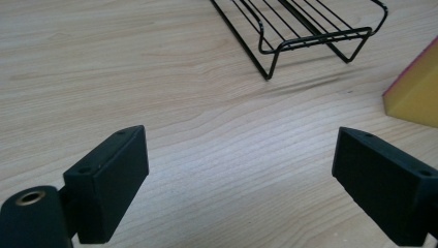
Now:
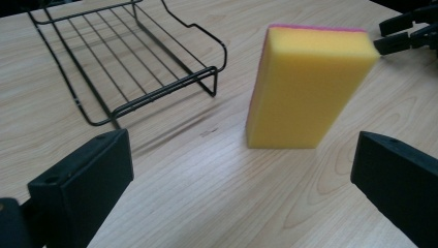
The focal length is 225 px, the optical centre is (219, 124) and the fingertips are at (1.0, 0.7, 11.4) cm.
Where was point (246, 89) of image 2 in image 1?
[381, 63]
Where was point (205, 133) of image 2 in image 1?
[341, 92]
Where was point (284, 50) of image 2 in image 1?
out of view
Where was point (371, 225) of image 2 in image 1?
out of view
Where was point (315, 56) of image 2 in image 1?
out of view
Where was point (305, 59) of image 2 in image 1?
out of view
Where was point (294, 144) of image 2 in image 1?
out of view
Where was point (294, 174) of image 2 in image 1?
out of view
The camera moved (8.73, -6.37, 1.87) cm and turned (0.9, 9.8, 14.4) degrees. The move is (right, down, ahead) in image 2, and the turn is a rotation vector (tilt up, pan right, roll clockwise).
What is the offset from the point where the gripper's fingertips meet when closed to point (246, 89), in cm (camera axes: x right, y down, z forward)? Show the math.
Same point in image 1: (381, 63)
Lens distortion: small
Corrected for the turn = (381, 63) rotated by (-0.9, -9.8, -14.4) degrees = (311, 42)
Disparity in x = 311 - 246 = 65 px
Pixels from centre = 311 - 219 = 92 px
Depth = (focal length × move right - pixels from centre × move ahead) / disparity = (225 × 8.73 - 92 × 1.87) / 65 = (1964.25 - 172.04) / 65 = 1792.21 / 65 = 27.6 cm
Right of the camera = (x - centre x) × depth / focal length = (246 - 219) × 27.6 / 225 = 3.3 cm
Down from the camera = (y - centre y) × depth / focal length = (89 - 124) × 27.6 / 225 = -4.3 cm
From the fingertips = (right, down, depth) - fingertips = (3.3, -4.3, 27.6) - (1.0, 0.7, 11.4) = (2.3, -5.0, 16.2) cm
Would closing now pinch that exact spot? no
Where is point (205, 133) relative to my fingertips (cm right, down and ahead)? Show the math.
Same point in image 1: (341, 92)
Lens distortion: small
Corrected for the turn = (341, 92) rotated by (-0.9, -9.8, -14.4) degrees = (285, 75)
Disparity in x = 285 - 205 = 80 px
Pixels from centre = 285 - 219 = 66 px
Depth = (focal length × move right - pixels from centre × move ahead) / disparity = (225 × 8.73 - 66 × 1.87) / 80 = (1964.25 - 123.42) / 80 = 1840.83 / 80 = 23.0 cm
Right of the camera = (x - centre x) × depth / focal length = (205 - 219) × 23.0 / 225 = -1.4 cm
Down from the camera = (y - centre y) × depth / focal length = (133 - 124) × 23.0 / 225 = 0.9 cm
From the fingertips = (right, down, depth) - fingertips = (-1.4, 0.9, 23.0) - (1.0, 0.7, 11.4) = (-2.4, 0.2, 11.6) cm
Would closing now pinch that exact spot? no
